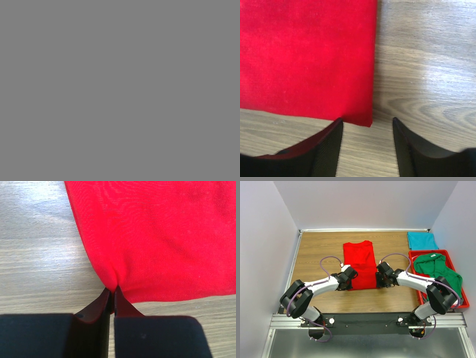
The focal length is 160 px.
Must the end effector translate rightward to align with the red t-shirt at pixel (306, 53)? nope
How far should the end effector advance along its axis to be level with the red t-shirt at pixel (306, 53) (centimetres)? 3.5 centimeters
